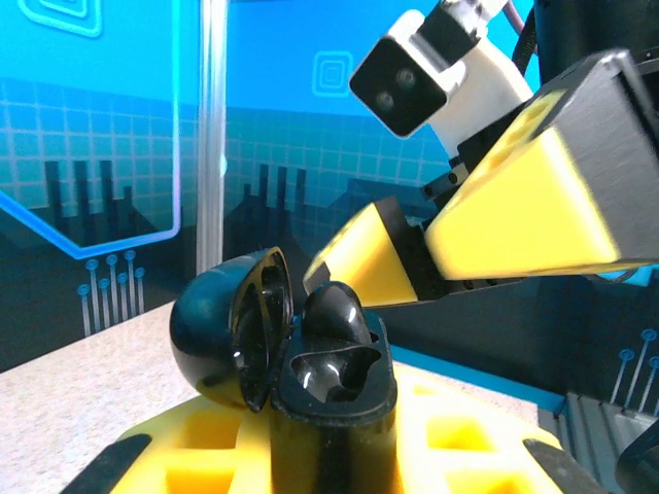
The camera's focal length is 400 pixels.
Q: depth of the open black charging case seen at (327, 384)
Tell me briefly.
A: Close to 7.3 cm.
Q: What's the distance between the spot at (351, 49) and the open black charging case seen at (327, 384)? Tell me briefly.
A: 71.6 cm or so.
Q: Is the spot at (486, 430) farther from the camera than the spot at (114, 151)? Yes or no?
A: No.
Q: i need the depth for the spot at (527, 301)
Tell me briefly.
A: Maybe 64.6 cm.
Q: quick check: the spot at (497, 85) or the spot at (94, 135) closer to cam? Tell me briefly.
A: The spot at (497, 85) is nearer.
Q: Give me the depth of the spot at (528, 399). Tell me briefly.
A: The depth is 64.5 cm.
